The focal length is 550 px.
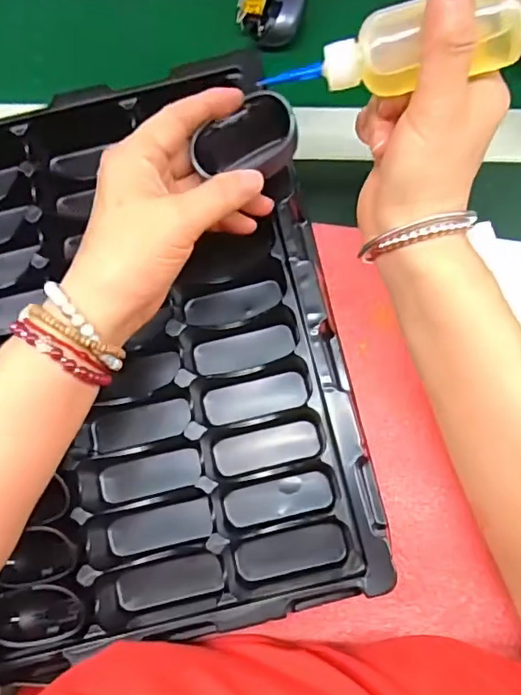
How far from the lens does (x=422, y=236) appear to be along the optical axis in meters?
0.260

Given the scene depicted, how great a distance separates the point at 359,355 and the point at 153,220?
15.3cm

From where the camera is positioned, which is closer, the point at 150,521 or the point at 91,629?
the point at 91,629

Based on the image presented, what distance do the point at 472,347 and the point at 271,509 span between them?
151 mm

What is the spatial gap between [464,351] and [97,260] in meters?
0.185

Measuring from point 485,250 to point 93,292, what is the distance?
240mm

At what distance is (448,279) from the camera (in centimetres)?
26.2

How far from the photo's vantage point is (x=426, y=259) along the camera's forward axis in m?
0.263

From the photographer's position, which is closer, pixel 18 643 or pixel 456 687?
pixel 456 687

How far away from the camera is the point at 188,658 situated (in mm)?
243

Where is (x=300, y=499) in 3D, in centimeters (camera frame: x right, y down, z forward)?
(2.4, 9.1, 32.9)

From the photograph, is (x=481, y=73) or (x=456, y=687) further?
(x=481, y=73)

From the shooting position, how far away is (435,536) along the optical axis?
0.322m

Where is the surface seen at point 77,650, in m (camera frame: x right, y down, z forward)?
(-0.094, 0.156, 0.282)

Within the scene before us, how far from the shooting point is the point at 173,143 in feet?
0.956

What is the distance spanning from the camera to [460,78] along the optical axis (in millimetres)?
235

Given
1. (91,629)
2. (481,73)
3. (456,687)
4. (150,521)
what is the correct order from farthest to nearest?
(150,521) → (91,629) → (481,73) → (456,687)

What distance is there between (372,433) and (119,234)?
0.185m

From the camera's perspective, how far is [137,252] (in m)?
0.271

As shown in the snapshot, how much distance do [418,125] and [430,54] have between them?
2.7 cm

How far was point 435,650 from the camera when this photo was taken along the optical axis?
0.814ft

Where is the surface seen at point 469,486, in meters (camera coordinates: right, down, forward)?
(0.114, 0.075, 0.297)

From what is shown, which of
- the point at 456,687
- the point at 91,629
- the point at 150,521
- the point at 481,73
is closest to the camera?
the point at 456,687
